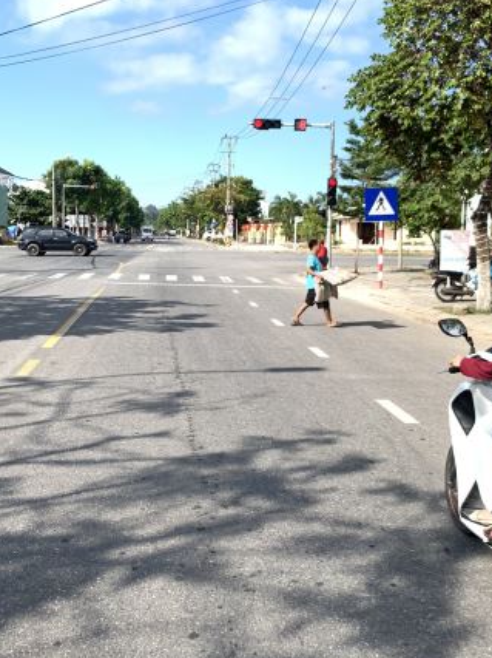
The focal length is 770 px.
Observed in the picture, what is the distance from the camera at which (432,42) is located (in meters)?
14.3

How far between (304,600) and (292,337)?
9.49 meters

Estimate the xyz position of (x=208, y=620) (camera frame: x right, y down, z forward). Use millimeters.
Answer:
(-155, 1208, 3296)

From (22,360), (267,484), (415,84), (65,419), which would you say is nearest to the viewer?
(267,484)

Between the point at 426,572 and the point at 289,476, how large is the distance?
1.56 metres

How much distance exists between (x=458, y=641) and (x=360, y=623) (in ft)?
1.30

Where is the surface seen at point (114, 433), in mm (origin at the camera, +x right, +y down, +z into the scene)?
(-1054, 831, 6224)

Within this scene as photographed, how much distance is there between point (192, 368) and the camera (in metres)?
9.48

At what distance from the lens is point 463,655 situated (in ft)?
10.1

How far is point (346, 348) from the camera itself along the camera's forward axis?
39.0 feet

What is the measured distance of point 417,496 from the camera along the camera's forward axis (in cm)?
493

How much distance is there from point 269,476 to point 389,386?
3.81m

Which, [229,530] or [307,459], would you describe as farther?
[307,459]

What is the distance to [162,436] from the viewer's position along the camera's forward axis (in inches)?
244

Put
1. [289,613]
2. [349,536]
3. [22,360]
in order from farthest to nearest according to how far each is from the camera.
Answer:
[22,360] → [349,536] → [289,613]

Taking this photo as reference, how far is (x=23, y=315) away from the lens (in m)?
14.9

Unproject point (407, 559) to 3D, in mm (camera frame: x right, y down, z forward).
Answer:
(812, 1152, 3957)

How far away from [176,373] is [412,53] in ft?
29.6

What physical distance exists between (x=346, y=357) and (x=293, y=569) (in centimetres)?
721

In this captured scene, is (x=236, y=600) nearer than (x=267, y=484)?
Yes

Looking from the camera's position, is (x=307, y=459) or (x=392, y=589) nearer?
(x=392, y=589)

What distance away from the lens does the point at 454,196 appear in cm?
2927

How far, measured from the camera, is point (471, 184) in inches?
924
